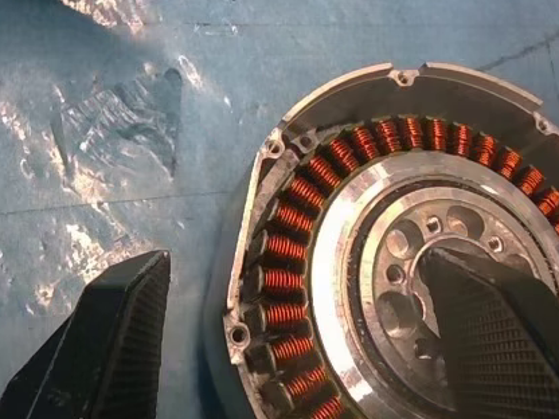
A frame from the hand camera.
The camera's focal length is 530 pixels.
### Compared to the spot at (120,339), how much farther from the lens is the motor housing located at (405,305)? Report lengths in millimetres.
47 millimetres

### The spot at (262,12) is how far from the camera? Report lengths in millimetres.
169 millimetres

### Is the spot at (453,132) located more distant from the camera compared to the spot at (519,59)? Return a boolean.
false

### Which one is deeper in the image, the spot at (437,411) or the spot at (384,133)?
the spot at (384,133)

